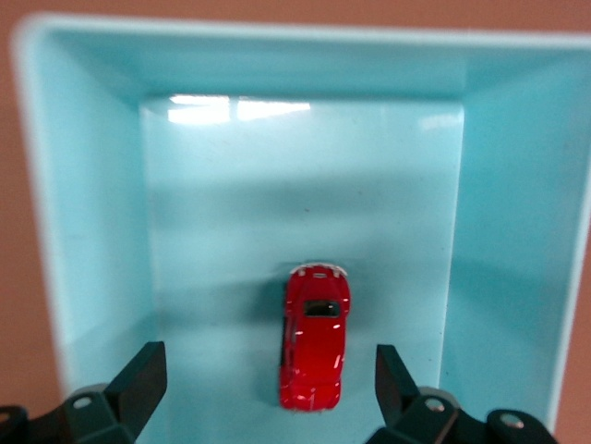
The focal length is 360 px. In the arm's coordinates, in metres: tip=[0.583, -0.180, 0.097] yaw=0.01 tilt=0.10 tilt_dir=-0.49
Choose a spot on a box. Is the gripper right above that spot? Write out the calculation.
Box: pixel (208, 157)
Spot straight below the gripper: (270, 284)
Gap right in the picture ≈ -0.039 m
Gap up in the picture ≈ 0.091 m
Picture right, in the arm's axes = (cos(yaw), sin(yaw)) = (cos(0.01), sin(0.01)) = (1.000, 0.010)
Picture up, in the arm's axes = (-sin(yaw), cos(yaw)) = (-0.010, 1.000)
Move = gap right · picture right + gap up · picture up = -0.039 · (1.000, 0.010) + 0.091 · (-0.010, 1.000) = (-0.040, 0.091) m
New position = tip + move = (0.583, -0.180) + (-0.040, 0.091) = (0.543, -0.089) m
Distance to move = √((-0.040)² + 0.091²) = 0.099 m
Lined up (within 0.02 m)? 0.099 ≥ 0.02, so no
